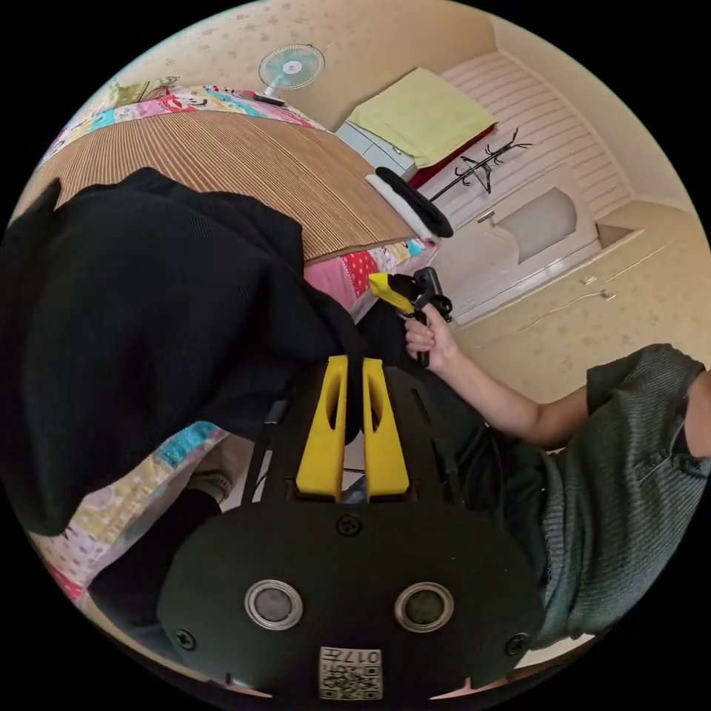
Question: Say which is nearer to the lens: the surface at (386, 531) or the surface at (429, 322).
Answer: the surface at (386, 531)

Question: Say which is nearer to the lens: the surface at (425, 316) or the surface at (480, 238).
Answer: the surface at (425, 316)

Question: Say which is nearer to the lens: the surface at (529, 253) or the surface at (396, 335).
Answer: the surface at (396, 335)

Question: Need depth of the surface at (421, 346) from the camera. Give it in inches.
Answer: around 14.6 in

Question: Give me the direct distance from the surface at (529, 253) to the surface at (421, 346). Give it in inches.
Answer: around 89.0 in

